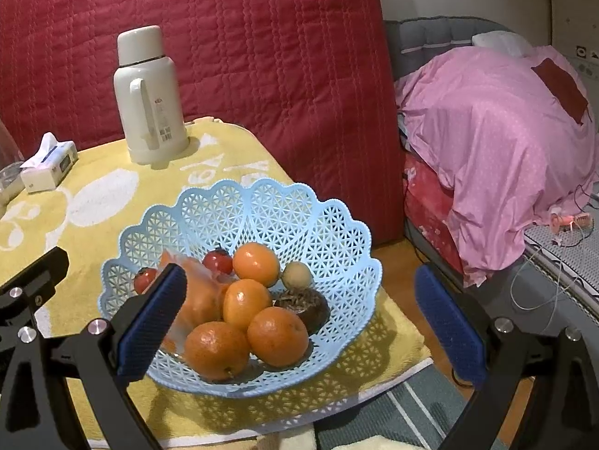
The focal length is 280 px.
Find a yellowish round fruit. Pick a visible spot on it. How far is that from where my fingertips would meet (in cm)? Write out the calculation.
Where the fingertips would meet: at (300, 265), depth ~ 12.9 cm
Yellowish round fruit: at (296, 275), depth ~ 22.8 cm
Forward = object depth - fingertip depth = 22.8 - 12.9 = 9.9 cm
Right of the fingertips ~ -0.3 cm
Down from the fingertips ~ 3.7 cm
Straight-line distance = sqrt(forward**2 + right**2 + down**2) = sqrt(9.9**2 + (-0.3)**2 + 3.7**2) = 10.6 cm
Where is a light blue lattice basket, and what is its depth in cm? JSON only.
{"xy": [254, 207], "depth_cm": 29.3}
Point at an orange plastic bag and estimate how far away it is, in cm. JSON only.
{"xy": [202, 294], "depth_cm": 18.2}
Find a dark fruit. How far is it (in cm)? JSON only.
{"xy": [303, 302], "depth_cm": 19.6}
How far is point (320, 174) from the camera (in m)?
1.136
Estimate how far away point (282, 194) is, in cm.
28.8
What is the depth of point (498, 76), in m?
0.935
